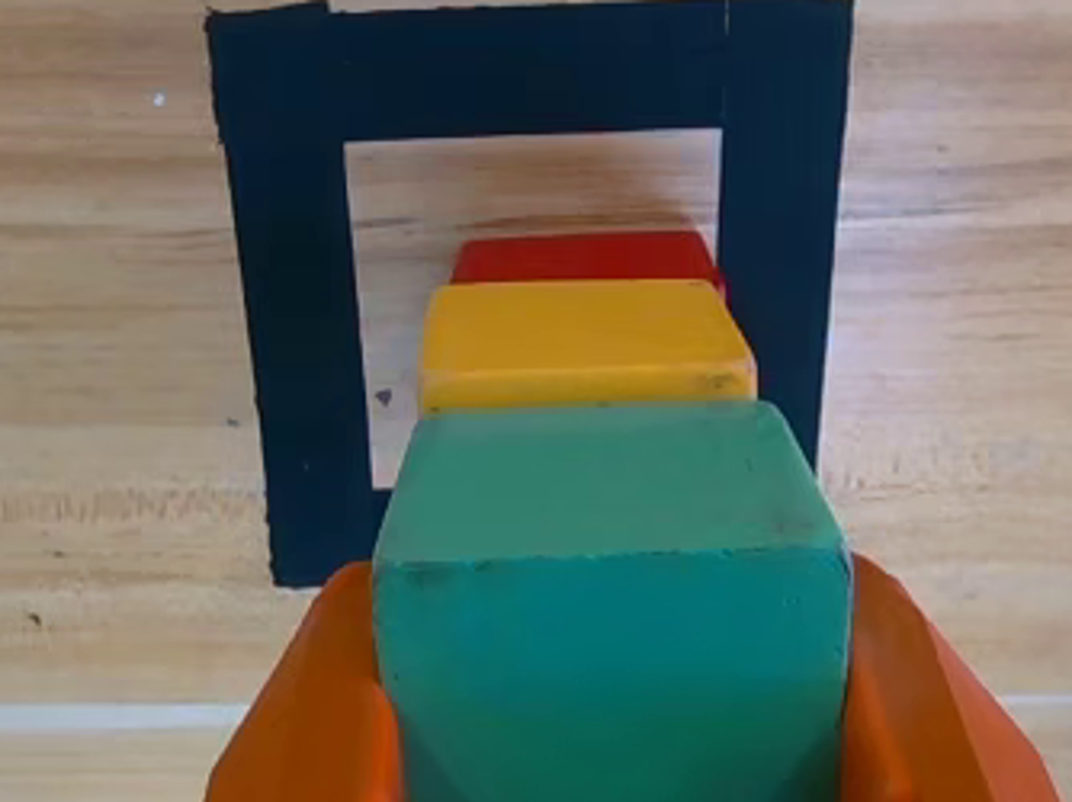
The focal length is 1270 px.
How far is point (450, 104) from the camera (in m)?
0.206
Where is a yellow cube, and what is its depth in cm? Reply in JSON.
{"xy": [508, 344], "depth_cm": 15.0}
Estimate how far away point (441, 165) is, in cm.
21.0
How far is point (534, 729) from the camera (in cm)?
11.6
